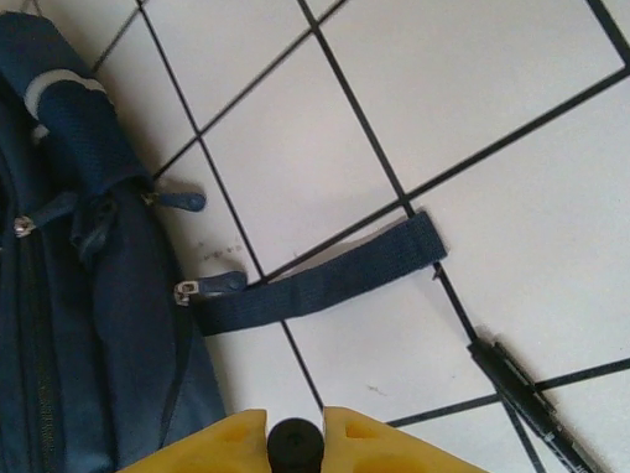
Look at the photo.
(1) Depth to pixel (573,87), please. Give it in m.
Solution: 0.196
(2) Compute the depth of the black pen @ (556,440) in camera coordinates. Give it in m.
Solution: 0.205
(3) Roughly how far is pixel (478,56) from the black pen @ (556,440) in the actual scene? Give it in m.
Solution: 0.164
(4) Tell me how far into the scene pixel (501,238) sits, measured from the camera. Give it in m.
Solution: 0.216
